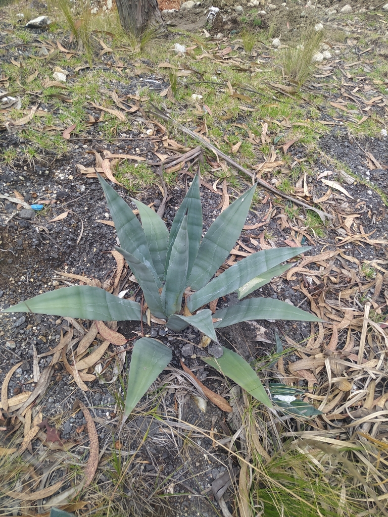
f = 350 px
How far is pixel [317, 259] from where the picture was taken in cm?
About 124 cm
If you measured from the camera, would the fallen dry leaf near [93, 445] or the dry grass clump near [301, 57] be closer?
The fallen dry leaf
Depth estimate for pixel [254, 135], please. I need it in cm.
About 159 cm
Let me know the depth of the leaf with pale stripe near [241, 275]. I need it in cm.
About 86 cm
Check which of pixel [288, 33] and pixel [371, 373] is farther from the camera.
Pixel [288, 33]
